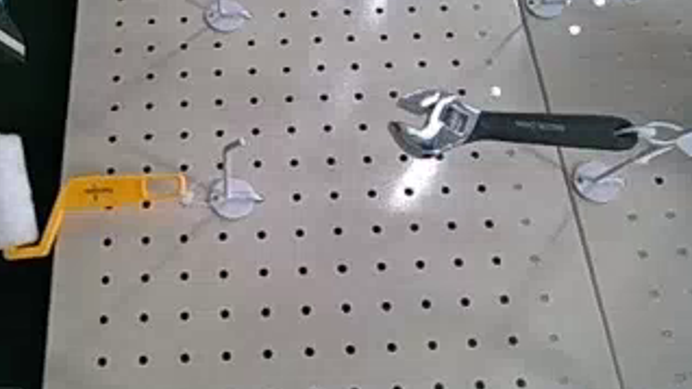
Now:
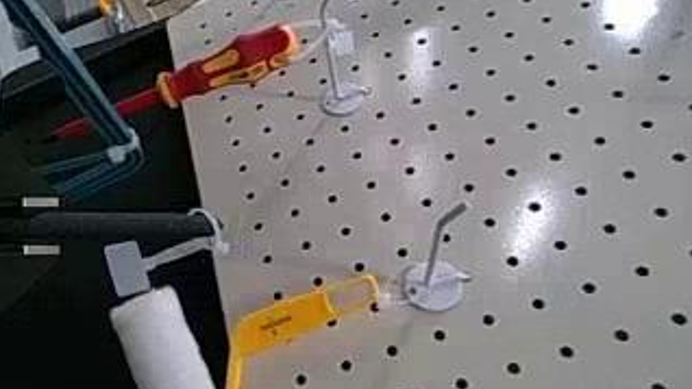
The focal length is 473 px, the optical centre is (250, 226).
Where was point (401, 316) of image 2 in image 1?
[200, 214]
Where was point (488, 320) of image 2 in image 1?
[261, 235]
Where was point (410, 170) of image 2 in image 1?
[254, 100]
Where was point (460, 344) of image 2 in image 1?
[234, 246]
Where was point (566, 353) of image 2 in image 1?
[302, 271]
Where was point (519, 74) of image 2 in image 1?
[369, 49]
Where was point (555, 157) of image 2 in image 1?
[363, 127]
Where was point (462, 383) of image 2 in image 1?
[224, 273]
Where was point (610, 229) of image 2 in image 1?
[372, 193]
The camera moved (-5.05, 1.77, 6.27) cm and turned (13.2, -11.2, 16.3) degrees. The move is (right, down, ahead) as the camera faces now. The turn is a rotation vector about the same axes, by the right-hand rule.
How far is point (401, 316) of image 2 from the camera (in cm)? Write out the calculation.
Match in image 1: (200, 214)
Lens distortion: small
Corrected for the turn = (200, 214) rotated by (-13.2, 11.2, -16.3) degrees = (306, 325)
Shift in x = 306 - 401 = -95 px
Pixels from centre = 306 - 250 = 56 px
Depth = (focal length · move right - pixels from centre · move ahead) / shift = (473 · (-5.05) - 56 · 6.27) / (-95) = (-2388.65 - 351.12) / (-95) = -2739.77 / (-95) = 28.8 cm
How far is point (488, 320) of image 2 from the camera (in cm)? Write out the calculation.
Match in image 1: (261, 235)
Lens distortion: small
Corrected for the turn = (261, 235) rotated by (-13.2, 11.2, -16.3) degrees = (374, 330)
Shift in x = 374 - 488 = -114 px
Pixels from centre = 374 - 250 = 124 px
Depth = (focal length · move right - pixels from centre · move ahead) / shift = (473 · (-5.05) - 124 · 6.27) / (-114) = (-2388.65 - 777.48) / (-114) = -3166.13 / (-114) = 27.8 cm
